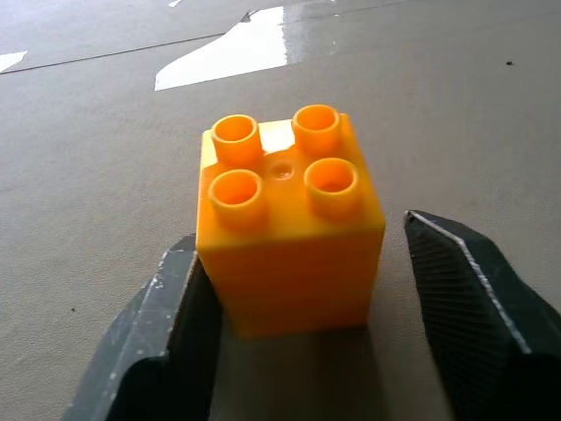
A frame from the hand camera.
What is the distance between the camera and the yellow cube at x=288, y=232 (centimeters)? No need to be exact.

The yellow cube at x=288, y=232 sits about 7 centimeters away.

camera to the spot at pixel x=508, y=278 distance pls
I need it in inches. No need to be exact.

Maybe 3 inches.

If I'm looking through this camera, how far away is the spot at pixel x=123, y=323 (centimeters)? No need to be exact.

Estimated at 6 centimeters.

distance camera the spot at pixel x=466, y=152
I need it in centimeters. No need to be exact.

Maybe 13 centimeters.

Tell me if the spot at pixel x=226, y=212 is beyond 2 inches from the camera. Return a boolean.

true

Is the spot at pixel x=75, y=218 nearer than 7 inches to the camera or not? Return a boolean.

true

